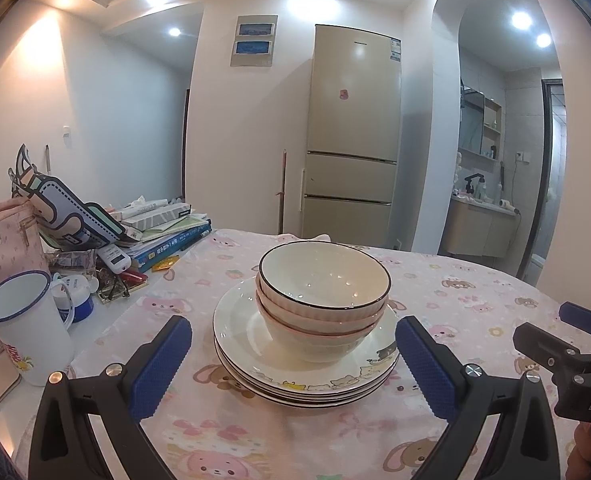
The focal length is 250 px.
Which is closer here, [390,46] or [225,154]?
[390,46]

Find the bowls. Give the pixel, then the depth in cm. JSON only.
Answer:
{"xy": [322, 296], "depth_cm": 23.0}

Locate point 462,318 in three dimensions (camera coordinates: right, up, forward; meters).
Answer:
(0.279, -0.129, 0.328)

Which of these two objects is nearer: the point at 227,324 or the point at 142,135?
the point at 227,324

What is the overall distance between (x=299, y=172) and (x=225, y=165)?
585 mm

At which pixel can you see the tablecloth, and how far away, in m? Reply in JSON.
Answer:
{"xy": [254, 448], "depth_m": 0.143}

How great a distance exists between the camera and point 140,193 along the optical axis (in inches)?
110.62

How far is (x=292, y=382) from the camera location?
0.188 meters

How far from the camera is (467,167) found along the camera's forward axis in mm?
1742

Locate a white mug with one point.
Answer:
[30, 328]

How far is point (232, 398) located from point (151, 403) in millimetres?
158

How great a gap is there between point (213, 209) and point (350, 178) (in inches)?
43.20

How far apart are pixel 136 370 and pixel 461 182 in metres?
2.365

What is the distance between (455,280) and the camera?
0.468 metres

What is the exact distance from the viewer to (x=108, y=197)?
2.162 meters

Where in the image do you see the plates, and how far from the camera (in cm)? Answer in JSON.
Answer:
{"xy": [238, 332], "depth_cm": 24.2}

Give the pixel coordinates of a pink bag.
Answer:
(2, 248)

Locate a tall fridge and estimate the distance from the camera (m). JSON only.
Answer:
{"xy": [352, 136], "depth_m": 1.238}

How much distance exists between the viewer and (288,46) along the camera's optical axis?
1442 mm

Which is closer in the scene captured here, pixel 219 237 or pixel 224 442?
pixel 224 442

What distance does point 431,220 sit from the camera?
1.476 m

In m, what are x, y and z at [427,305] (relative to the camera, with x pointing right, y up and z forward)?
(0.226, -0.110, 0.369)

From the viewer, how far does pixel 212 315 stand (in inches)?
12.12
